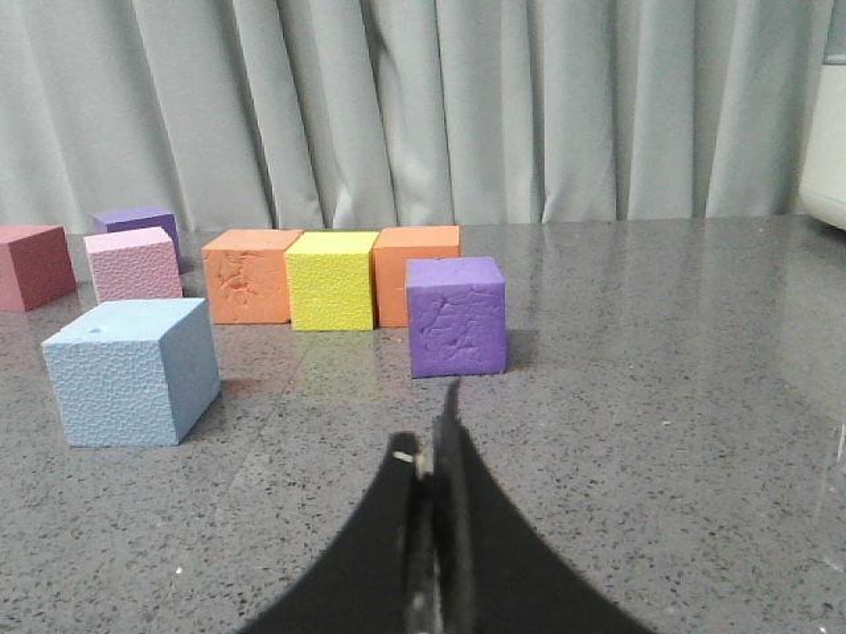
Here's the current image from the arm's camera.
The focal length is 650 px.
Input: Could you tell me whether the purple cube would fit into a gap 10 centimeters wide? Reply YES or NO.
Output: YES
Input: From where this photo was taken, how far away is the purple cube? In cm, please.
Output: 38.2
